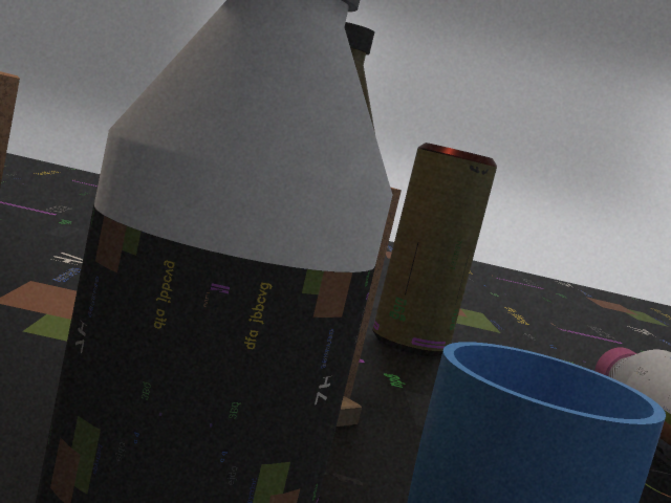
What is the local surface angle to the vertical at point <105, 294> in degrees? roughly 0 deg
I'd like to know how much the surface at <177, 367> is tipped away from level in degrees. roughly 90 deg
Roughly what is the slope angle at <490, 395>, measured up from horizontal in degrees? roughly 90 deg
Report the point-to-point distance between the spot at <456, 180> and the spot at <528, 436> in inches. roughly 11.2 inches
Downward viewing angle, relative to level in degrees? roughly 8 deg
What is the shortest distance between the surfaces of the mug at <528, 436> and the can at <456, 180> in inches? roughly 7.6 inches
